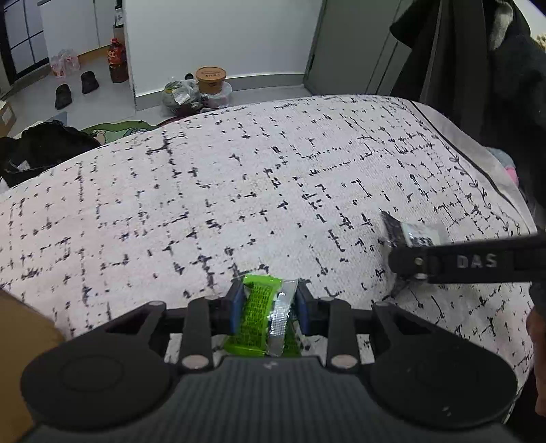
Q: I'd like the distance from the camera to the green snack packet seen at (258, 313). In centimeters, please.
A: about 12.6 centimeters
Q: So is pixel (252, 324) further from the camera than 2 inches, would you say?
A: yes
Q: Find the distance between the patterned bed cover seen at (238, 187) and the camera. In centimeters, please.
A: about 21.9 centimeters
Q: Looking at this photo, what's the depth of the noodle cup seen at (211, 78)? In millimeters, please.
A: about 931 millimeters
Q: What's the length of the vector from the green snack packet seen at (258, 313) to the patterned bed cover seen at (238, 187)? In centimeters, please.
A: about 12.4 centimeters
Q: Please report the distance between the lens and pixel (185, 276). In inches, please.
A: about 6.9 inches
